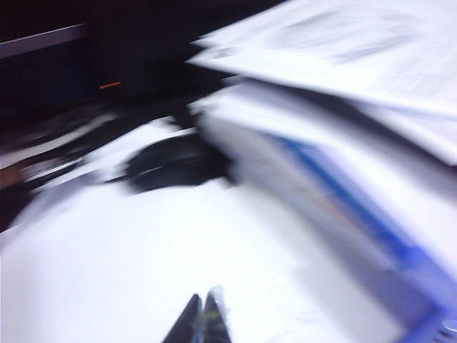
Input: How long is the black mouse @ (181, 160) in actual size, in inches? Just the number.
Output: 4.1
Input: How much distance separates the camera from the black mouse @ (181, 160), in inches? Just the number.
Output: 13.5
